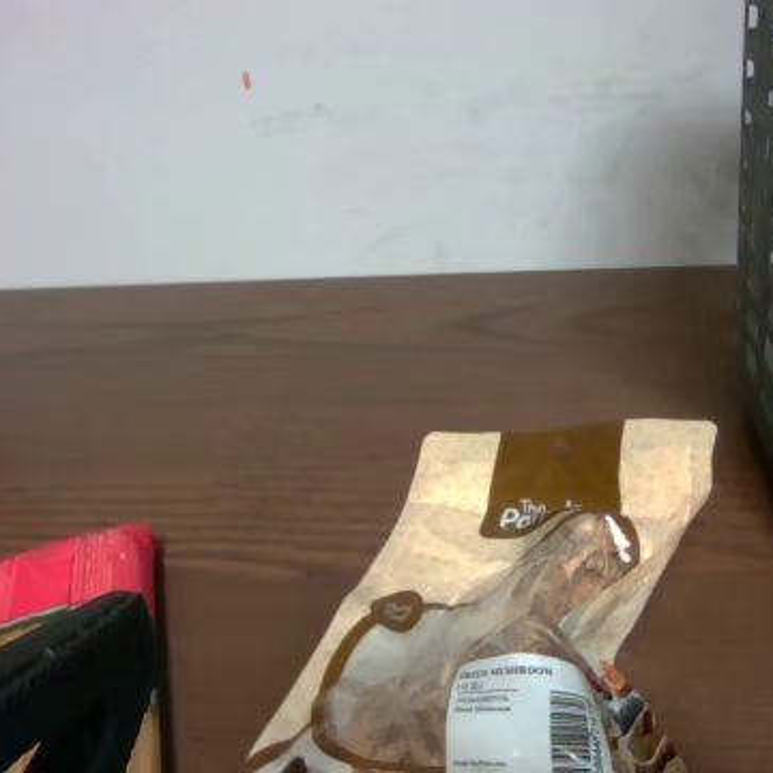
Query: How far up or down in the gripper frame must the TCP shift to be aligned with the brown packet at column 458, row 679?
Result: down by 4.4 inches
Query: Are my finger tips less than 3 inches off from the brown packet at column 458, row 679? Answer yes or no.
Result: no
